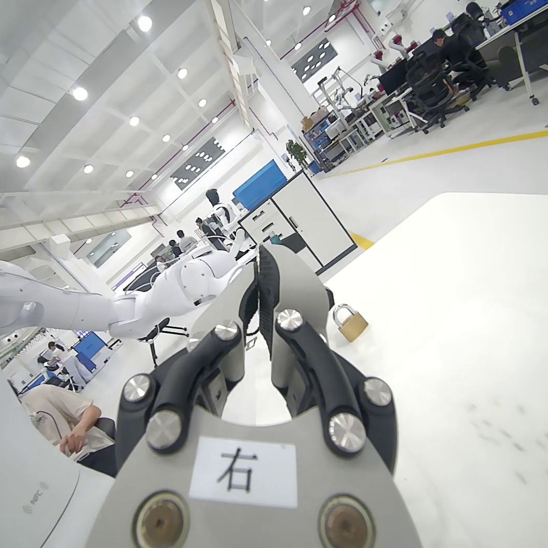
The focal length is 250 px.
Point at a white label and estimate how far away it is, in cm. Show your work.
Location: (231, 470)
Endpoints: (193, 467), (296, 477)
Apparent size = √((296 - 193)² + (477 - 467)²) = 103 px
True size ≈ 2.2 cm
Distance from the camera = focal length · true size / apparent size = 250 · 2.2 / 103 = 5.3 cm
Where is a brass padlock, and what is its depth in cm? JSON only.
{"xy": [356, 324], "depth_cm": 40.8}
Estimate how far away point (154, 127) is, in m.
5.178
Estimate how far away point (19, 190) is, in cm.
386.3
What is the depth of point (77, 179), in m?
4.688
